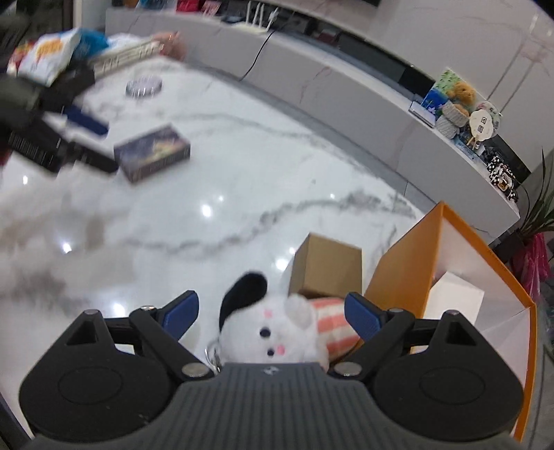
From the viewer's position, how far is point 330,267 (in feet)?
0.744

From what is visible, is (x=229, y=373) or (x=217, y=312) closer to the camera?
(x=229, y=373)

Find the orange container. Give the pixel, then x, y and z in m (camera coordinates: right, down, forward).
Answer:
[398,267], at (0.120, 0.032, 0.228)

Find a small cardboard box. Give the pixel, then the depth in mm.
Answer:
[327,267], 227 mm

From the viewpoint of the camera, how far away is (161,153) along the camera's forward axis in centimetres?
28.1

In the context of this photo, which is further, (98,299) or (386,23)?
(386,23)

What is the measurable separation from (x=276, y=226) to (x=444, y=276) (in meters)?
0.196

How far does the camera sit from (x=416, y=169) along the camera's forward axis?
111.9 cm

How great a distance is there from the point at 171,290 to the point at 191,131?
244 mm

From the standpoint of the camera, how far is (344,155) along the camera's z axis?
0.415 m

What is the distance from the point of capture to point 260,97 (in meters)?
1.253

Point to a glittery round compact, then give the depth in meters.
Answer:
(144, 87), 0.381 meters

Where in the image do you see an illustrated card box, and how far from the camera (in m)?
(152, 152), 0.279 m

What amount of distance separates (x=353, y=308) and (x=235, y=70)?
1.549m

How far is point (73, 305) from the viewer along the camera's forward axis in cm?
18.3

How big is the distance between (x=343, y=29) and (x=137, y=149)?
1.394 m

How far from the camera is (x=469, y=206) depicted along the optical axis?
1042 mm

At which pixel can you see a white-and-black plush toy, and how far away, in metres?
(274, 329), 0.164 metres

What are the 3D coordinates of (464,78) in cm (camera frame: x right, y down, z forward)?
(95.9, -77.8, 85.7)

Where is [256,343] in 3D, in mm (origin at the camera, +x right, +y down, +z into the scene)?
(-11, 71, 159)

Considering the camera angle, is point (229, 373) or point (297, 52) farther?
point (297, 52)

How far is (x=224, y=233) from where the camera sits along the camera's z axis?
0.272 metres
